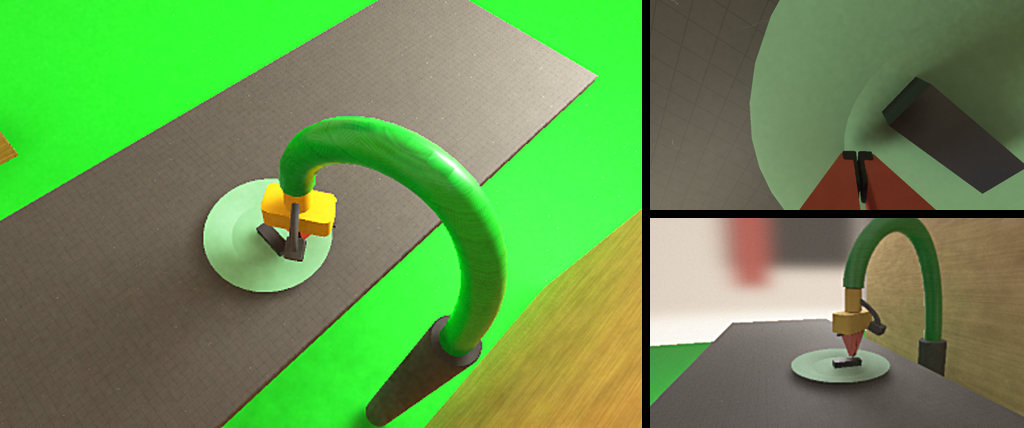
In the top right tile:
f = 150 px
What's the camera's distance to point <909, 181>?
107 mm or so.
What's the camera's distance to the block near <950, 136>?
74 mm or so.
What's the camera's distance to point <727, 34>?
80 mm or so.
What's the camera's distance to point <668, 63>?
88 mm or so.
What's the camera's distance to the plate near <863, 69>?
77 mm or so.
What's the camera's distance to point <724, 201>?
131 mm or so.
